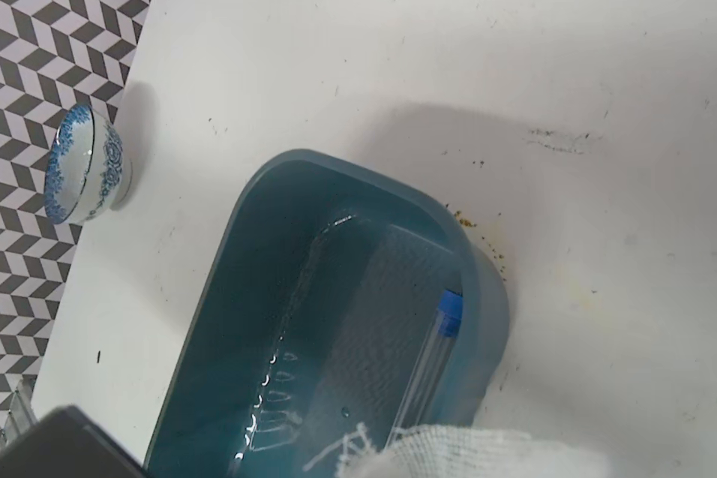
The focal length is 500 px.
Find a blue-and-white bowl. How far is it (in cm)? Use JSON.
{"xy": [99, 159], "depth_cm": 46.7}
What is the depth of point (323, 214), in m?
0.312
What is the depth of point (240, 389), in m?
0.330
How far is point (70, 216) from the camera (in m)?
0.475
